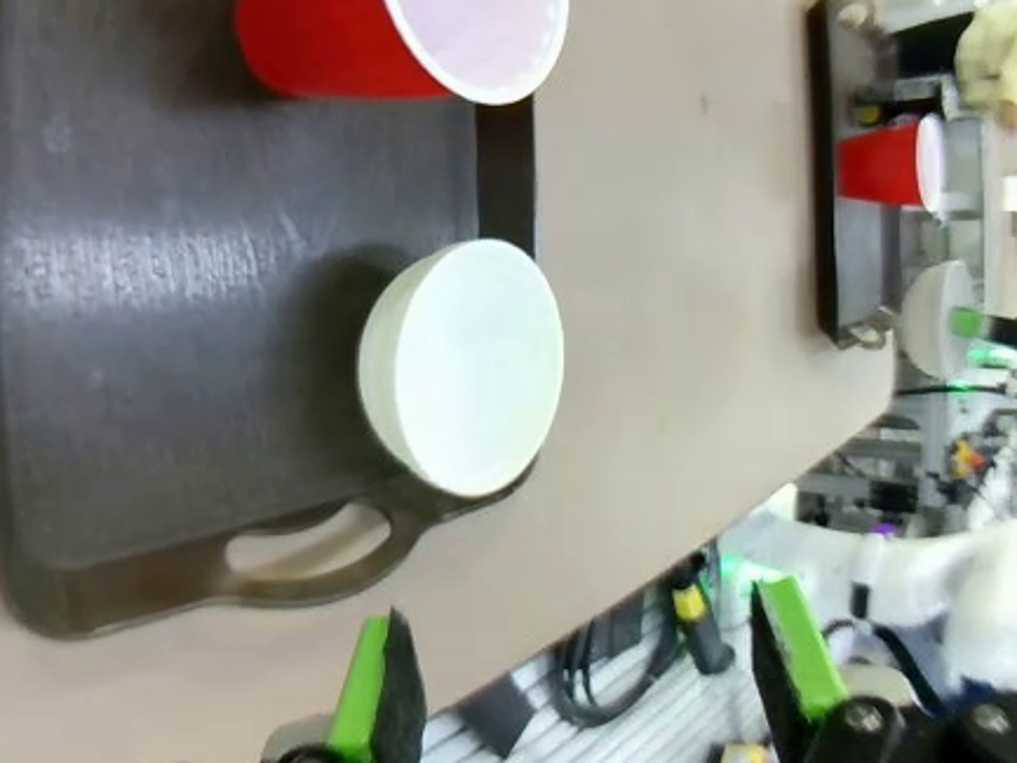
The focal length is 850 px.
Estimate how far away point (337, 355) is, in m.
0.405
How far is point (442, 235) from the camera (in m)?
0.464
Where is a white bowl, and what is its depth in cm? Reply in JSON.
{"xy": [461, 365], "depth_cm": 38.1}
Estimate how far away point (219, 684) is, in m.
0.352
